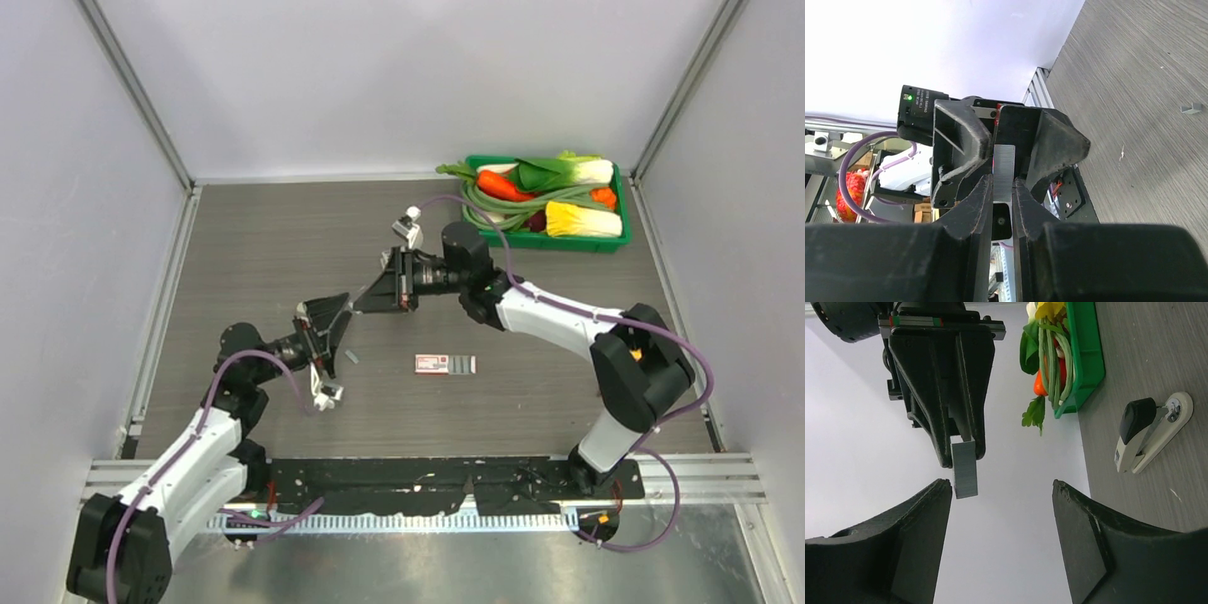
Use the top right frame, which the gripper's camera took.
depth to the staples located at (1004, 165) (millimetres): 149
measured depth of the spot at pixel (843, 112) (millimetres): 712
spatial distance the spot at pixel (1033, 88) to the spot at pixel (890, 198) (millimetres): 457
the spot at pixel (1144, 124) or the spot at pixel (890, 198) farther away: spot at pixel (890, 198)
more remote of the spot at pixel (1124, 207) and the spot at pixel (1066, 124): spot at pixel (1124, 207)
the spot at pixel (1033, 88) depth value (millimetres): 692
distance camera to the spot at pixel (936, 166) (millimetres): 216
